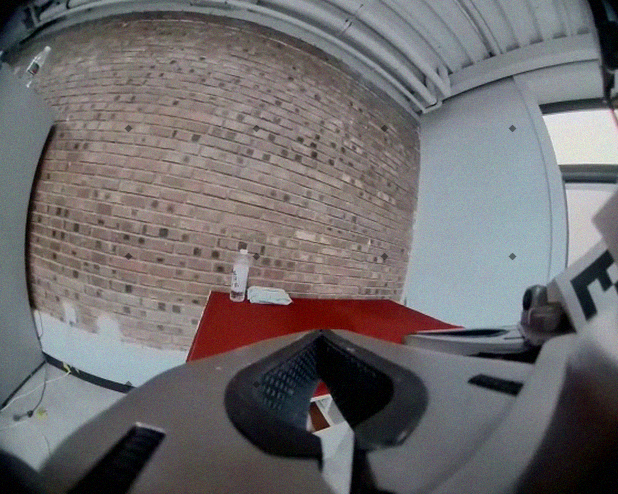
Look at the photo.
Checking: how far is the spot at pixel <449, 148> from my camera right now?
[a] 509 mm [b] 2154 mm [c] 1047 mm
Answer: c
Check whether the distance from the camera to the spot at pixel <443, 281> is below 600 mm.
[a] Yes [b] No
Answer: b
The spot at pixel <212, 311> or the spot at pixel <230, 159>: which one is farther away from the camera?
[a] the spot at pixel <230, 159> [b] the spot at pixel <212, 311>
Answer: a
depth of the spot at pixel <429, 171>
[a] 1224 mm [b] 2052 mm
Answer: a
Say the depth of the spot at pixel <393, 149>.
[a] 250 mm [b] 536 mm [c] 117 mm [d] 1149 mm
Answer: d
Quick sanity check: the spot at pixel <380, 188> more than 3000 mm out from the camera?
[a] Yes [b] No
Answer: b
